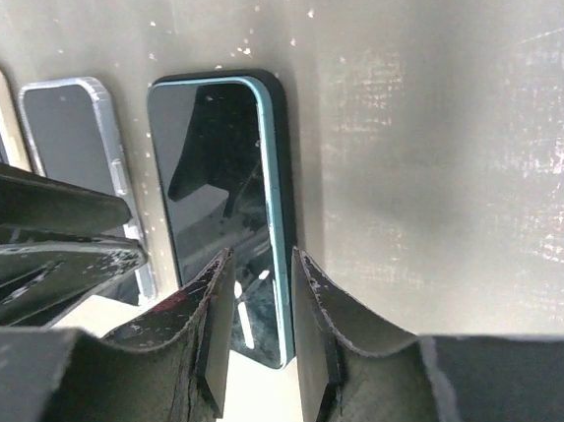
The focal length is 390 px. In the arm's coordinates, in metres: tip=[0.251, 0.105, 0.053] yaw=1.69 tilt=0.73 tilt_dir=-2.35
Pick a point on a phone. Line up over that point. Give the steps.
Phone: at (219, 127)
Where the gripper would land: (307, 222)
Error right in the picture ≈ -0.037 m
Error up in the picture ≈ 0.044 m
Picture right, in the arm's axes = (cos(yaw), sin(yaw)) = (cos(1.69), sin(1.69)) = (-0.119, 0.993)
Picture up, in the arm's axes = (-sin(yaw), cos(yaw)) = (-0.993, -0.119)
Move = error right × picture right + error up × picture up = -0.037 × (-0.119, 0.993) + 0.044 × (-0.993, -0.119) = (-0.039, -0.042) m
New position = tip + move = (0.251, 0.105) + (-0.039, -0.042) = (0.212, 0.063) m
Distance to move = √((-0.039)² + (-0.042)²) = 0.057 m
Lined up before the move (within 0.02 m)? 0.057 ≥ 0.02, so no
